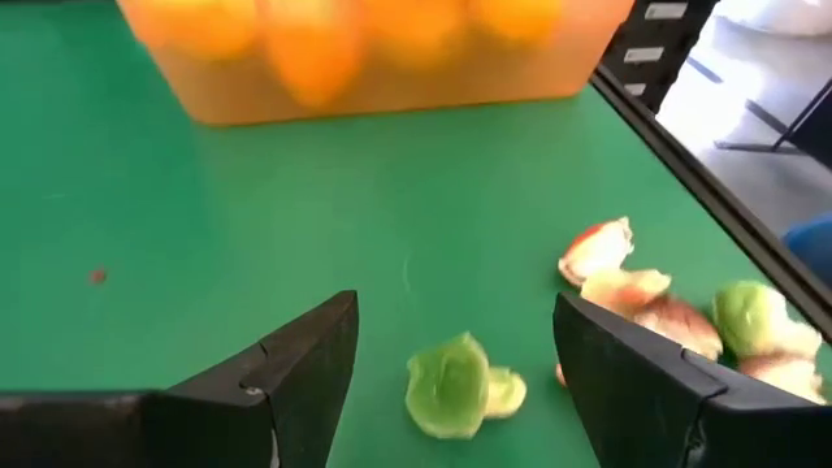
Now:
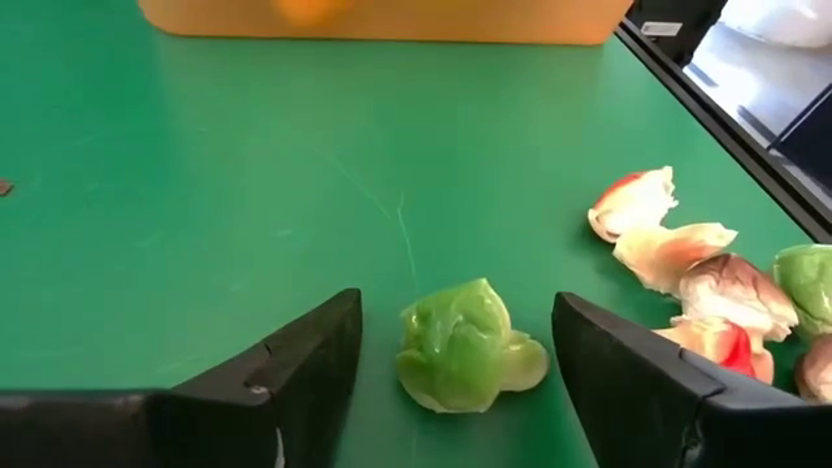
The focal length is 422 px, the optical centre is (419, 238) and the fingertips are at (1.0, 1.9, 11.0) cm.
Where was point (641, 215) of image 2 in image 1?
[603, 261]
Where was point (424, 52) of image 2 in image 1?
[422, 118]
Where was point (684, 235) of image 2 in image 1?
[631, 282]
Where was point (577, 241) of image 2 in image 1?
[551, 285]
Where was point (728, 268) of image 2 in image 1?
[667, 307]
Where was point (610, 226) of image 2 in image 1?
[577, 272]
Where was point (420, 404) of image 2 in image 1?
[425, 433]
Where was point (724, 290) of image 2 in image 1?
[664, 326]
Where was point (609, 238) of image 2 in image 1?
[577, 282]
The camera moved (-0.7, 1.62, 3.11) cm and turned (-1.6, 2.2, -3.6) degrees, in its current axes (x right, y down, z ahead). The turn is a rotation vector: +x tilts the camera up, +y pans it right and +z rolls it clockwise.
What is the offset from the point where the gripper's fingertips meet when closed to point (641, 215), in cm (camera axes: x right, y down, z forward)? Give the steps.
Match in image 1: (603, 261)
Lens distortion: small
Without the rotation = (603, 261) rotated by (1.6, -2.2, 3.6) degrees = (582, 260)
Shift in x = 582 - 641 = -59 px
Pixels from centre = 582 - 419 = 163 px
Depth = (focal length × move right - pixels from centre × move ahead) / shift = (422 × (-0.7) - 163 × 3.11) / (-59) = (-295.4 - 506.93) / (-59) = -802.33 / (-59) = 13.6 cm
Right of the camera = (x - centre x) × depth / focal length = (641 - 419) × 13.6 / 422 = 7.2 cm
Down from the camera = (y - centre y) × depth / focal length = (215 - 238) × 13.6 / 422 = -0.7 cm
From the fingertips = (right, down, depth) - fingertips = (7.2, -0.7, 13.6) - (1.0, 1.9, 11.0) = (6.2, -2.6, 2.6) cm
Between the fingers? no
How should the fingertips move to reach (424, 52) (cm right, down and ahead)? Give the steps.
Match in image 1: (422, 118)
Lens distortion: small
Without the rotation = (422, 118) rotated by (1.6, -2.2, 3.6) degrees = (414, 105)
Shift in y = 105 - 52 = 53 px
Pixels from centre = 105 - 238 = -133 px
Depth = (focal length × move down - pixels from centre × move ahead) / shift = (422 × 1.62 - (-133) × 3.11) / 53 = (683.64 - (-413.63)) / 53 = 1097.27 / 53 = 20.7 cm
Right of the camera = (x - centre x) × depth / focal length = (424 - 419) × 20.7 / 422 = 0.2 cm
Down from the camera = (y - centre y) × depth / focal length = (52 - 238) × 20.7 / 422 = -9.1 cm
From the fingertips = (right, down, depth) - fingertips = (0.2, -9.1, 20.7) - (1.0, 1.9, 11.0) = (-0.8, -11.0, 9.7) cm
Between the fingers? no
